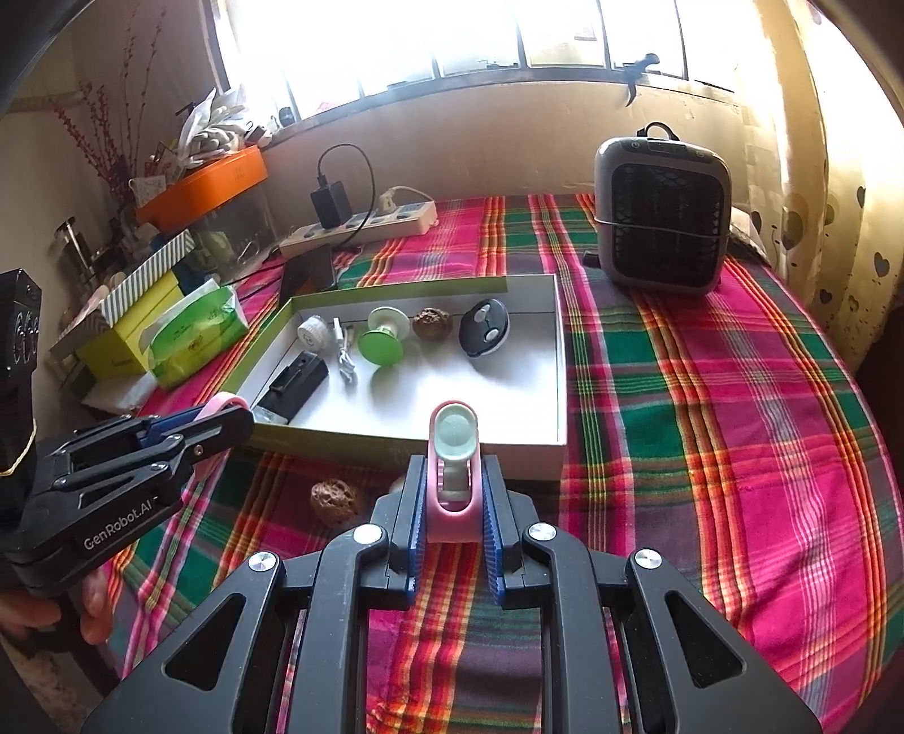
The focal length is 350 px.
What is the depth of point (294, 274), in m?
0.410
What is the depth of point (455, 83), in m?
0.403
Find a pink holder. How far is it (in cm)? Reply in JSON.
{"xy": [459, 521], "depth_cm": 9.9}
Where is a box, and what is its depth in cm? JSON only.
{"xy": [374, 424], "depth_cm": 22.0}
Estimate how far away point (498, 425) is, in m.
0.201
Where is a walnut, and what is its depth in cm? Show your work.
Location: (431, 324)
Edges: (413, 324), (452, 324)
Span in pixels = 452 - 413 = 39 px
True span ≈ 2.9 cm
Depth = focal length × true span / span in pixels = 350 × 2.9 / 39 = 26.0 cm
